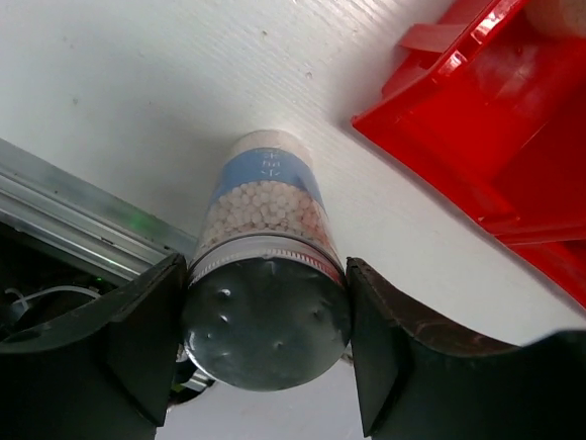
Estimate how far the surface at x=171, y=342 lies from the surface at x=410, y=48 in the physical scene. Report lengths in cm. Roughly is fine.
18 cm.
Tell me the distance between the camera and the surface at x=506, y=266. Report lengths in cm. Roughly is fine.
30 cm.
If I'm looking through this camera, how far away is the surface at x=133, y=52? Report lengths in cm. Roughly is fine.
22 cm.
